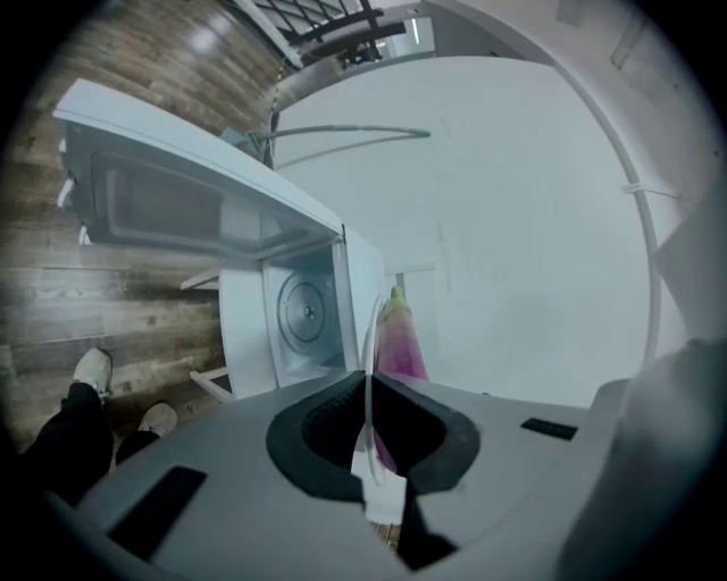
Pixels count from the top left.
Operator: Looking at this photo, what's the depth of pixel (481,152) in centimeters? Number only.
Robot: 47.6
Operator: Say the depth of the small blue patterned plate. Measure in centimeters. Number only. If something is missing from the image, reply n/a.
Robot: n/a
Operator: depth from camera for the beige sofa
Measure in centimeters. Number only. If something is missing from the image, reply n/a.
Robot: n/a
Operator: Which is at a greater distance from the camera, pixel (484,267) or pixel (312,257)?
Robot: pixel (484,267)
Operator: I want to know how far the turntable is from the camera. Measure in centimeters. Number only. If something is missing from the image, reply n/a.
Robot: 47.5
